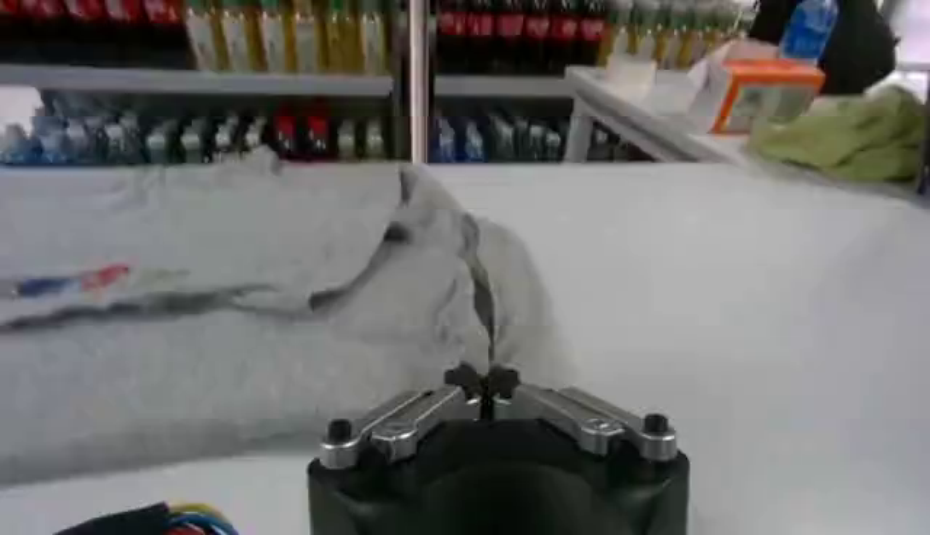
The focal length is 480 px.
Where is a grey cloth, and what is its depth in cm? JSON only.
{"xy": [134, 390], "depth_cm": 22.4}
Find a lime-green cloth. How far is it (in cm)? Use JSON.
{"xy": [858, 140], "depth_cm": 56.5}
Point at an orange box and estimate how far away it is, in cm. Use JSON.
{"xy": [753, 89], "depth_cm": 66.9}
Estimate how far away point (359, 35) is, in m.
1.09
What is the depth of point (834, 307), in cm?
33.5
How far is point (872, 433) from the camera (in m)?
0.24
